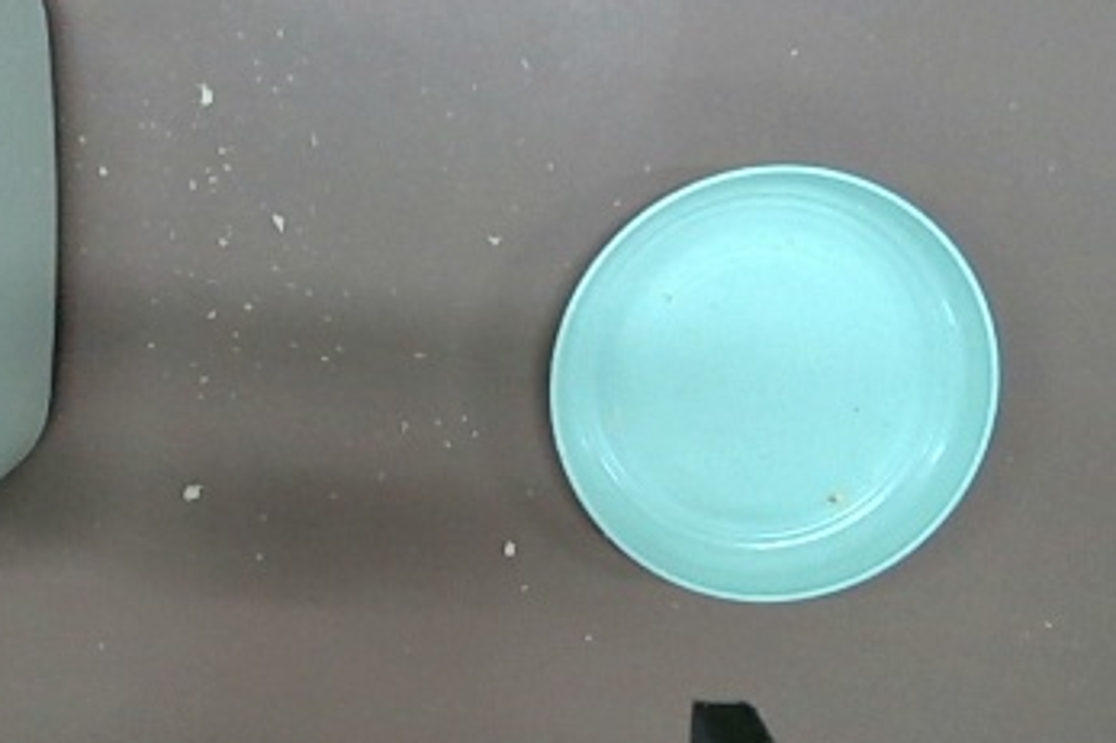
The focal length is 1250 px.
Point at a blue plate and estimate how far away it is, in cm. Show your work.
Position in the image: (776, 342)
Edges: (551, 384), (998, 384)
Size in pixels = 998 - 551 = 447 px
Actual size: about 20.0 cm
Distance = focal length * actual size / size in pixels = 1250 * 20.0 / 447 = 55.9 cm
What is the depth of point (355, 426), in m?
0.583
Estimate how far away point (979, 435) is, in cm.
55.8
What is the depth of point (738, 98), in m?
0.559
